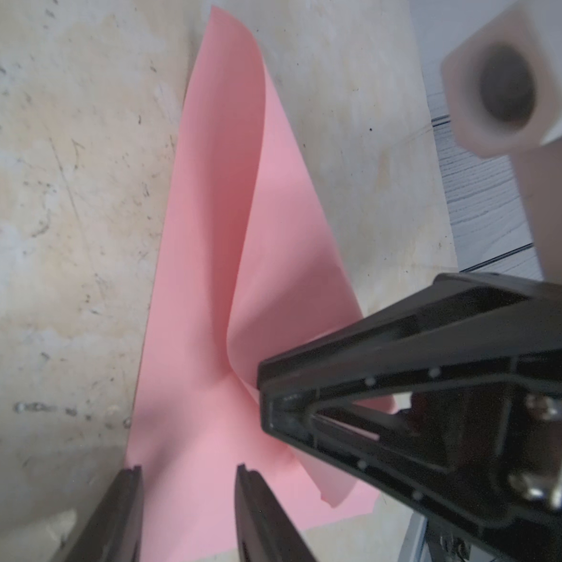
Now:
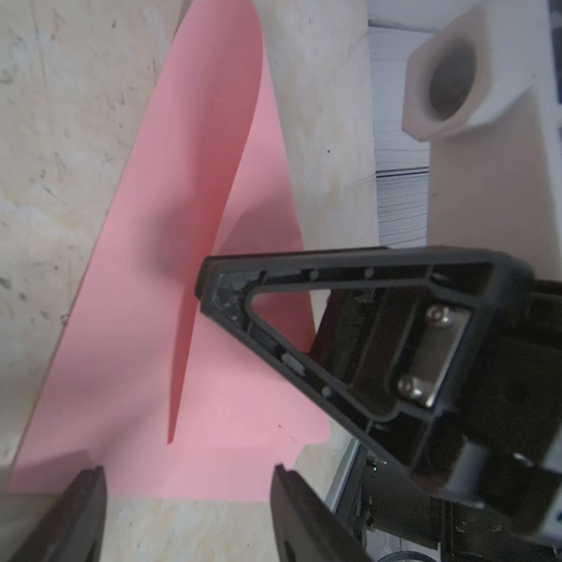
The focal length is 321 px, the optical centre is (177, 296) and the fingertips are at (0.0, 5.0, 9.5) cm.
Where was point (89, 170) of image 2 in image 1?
[127, 275]
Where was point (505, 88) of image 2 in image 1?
out of view
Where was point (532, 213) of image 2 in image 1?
out of view
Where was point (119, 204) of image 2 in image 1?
[158, 294]
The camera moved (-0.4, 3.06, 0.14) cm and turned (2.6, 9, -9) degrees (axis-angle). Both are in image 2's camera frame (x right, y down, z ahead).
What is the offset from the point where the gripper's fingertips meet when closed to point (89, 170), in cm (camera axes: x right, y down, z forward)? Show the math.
Same point in image 1: (127, 275)
Lens distortion: small
With the camera's turn undone = (127, 275) rotated by (-2.6, -9, 9) degrees = (77, 277)
Shift in y = 277 - 170 = 107 px
Pixels from centre = 277 - 296 = -19 px
Depth = (focal length · move down - pixels from centre · move ahead) / shift = (321 · 3.06 - (-19) · 0.14) / 107 = (982.26 - (-2.66)) / 107 = 984.92 / 107 = 9.2 cm
Right of the camera ≈ -2.5 cm
Down from the camera ≈ -3.4 cm
From the fingertips = (right, down, depth) - fingertips = (-2.5, -3.4, 9.2) - (0.0, 5.0, 9.5) = (-2.5, -8.4, -0.3) cm
Between the fingers? no
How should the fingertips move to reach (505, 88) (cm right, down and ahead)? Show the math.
Same point in image 1: out of view, so can't triangulate
Depth by eye ≈ 9.1 cm
Right of the camera ≈ 9.3 cm
Down from the camera ≈ -5.6 cm
From the fingertips = (right, down, depth) - fingertips = (9.3, -5.6, 9.1) - (0.0, 5.0, 9.5) = (9.3, -10.6, -0.4) cm
Between the fingers? no
